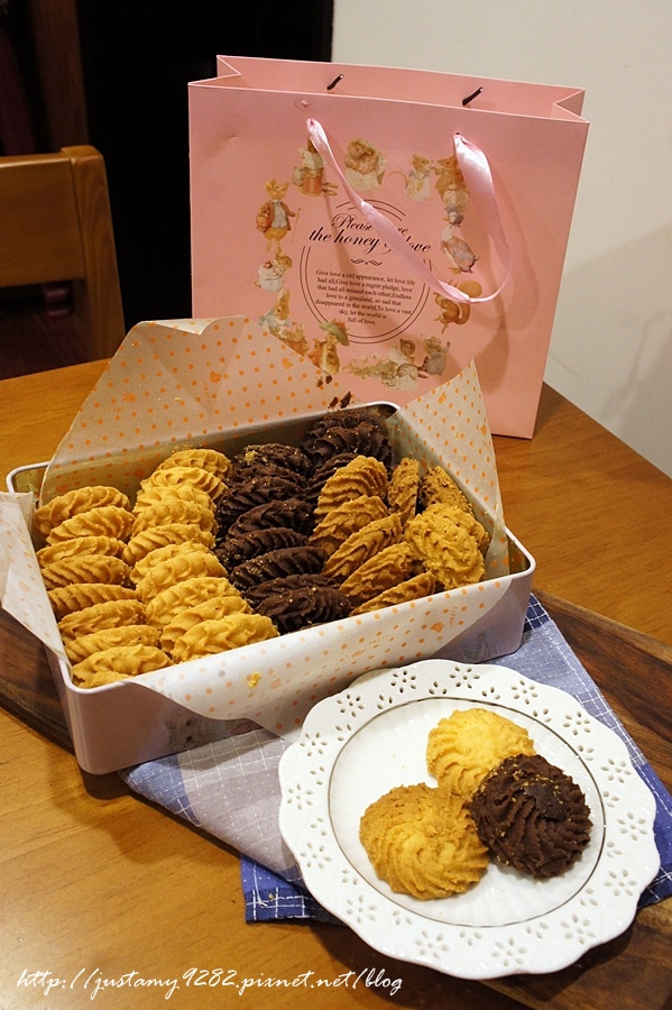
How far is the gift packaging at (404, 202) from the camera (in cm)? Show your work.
Edge pixels: (190, 244), (568, 244)
Physical span ≈ 30.1 cm
Apparent span = 568 − 190 = 378 px
Focal length ≈ 1010 px
Depth = focal length × physical span ÷ apparent span = 1010 × 30.1 ÷ 378 = 80.4 cm
